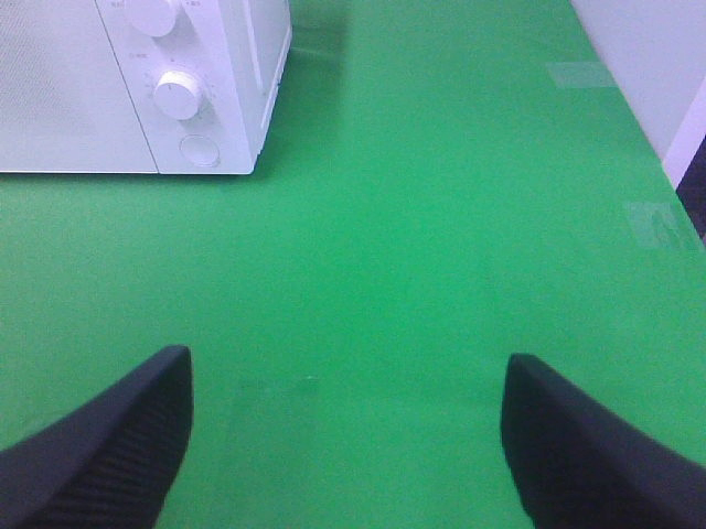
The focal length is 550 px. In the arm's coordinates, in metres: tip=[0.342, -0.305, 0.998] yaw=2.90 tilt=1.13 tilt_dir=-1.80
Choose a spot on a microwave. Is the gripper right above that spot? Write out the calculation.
Microwave: at (145, 83)
Going straight down, the gripper lands: below the picture
Error right in the picture ≈ -0.166 m
Error up in the picture ≈ 0.348 m
Picture right, in the arm's axes = (cos(yaw), sin(yaw)) = (cos(2.90), sin(2.90)) = (-0.971, 0.239)
Picture up, in the arm's axes = (-sin(yaw), cos(yaw)) = (-0.239, -0.971)
Move = error right * picture right + error up * picture up = -0.166 * (-0.971, 0.239) + 0.348 * (-0.239, -0.971) = (0.078, -0.378) m
Target = tip + move = (0.342, -0.305) + (0.078, -0.378) = (0.420, -0.683) m
Distance to move = sqrt(0.078^2 + (-0.378)^2) = 0.386 m
Lined up (within 0.02 m)? 0.386 >= 0.02, so no
